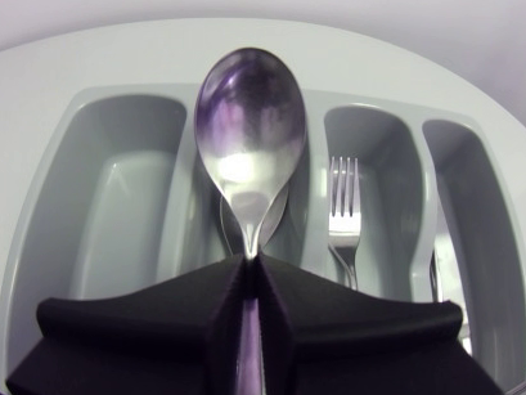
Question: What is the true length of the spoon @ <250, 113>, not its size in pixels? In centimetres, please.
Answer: 7.2 centimetres.

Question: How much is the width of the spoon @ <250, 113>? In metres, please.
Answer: 0.034 metres.

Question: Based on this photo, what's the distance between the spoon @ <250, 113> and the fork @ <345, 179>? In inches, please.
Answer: 4.2 inches.

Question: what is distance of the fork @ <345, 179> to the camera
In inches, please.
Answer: 7.2 inches.

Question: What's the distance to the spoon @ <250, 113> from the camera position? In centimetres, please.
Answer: 9.7 centimetres.

